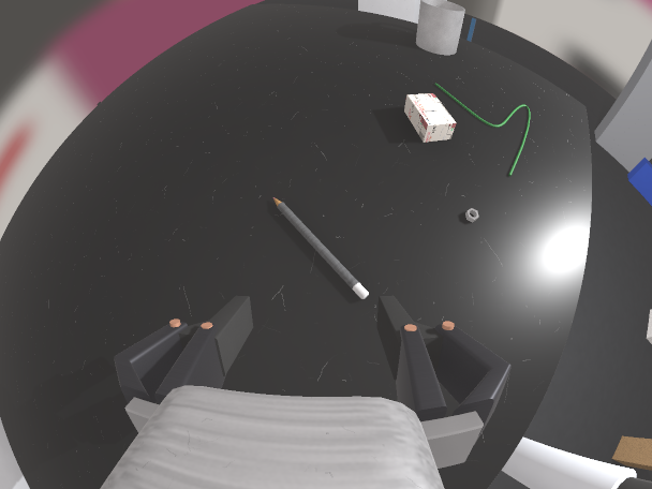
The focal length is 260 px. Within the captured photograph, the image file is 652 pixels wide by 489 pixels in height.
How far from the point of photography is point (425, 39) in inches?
15.62

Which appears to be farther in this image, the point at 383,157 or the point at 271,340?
the point at 383,157

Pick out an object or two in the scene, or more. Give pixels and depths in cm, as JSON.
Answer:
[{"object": "box", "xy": [429, 117], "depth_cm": 28.4}, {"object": "pen", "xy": [323, 250], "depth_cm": 24.9}, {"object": "mug", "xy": [439, 26], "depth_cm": 35.3}, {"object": "nut", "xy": [473, 212], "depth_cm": 25.7}]

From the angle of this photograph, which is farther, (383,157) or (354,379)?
(383,157)

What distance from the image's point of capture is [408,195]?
0.905ft

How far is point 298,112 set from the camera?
13.78 inches

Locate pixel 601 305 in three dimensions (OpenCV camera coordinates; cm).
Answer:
(163.6, 36.6, 93.2)

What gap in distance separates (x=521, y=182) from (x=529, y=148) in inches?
3.26

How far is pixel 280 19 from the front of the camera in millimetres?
558

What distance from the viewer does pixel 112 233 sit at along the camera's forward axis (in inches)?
11.83

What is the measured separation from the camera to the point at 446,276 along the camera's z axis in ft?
0.774

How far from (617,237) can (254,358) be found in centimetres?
232.6

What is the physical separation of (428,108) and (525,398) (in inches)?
13.82

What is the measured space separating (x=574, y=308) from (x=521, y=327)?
0.287 feet

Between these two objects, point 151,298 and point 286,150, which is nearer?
point 151,298

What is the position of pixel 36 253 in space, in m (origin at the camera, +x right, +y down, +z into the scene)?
(-0.605, 0.020, 0.314)

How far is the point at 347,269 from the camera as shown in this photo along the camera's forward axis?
9.79 inches

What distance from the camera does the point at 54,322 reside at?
0.251 meters
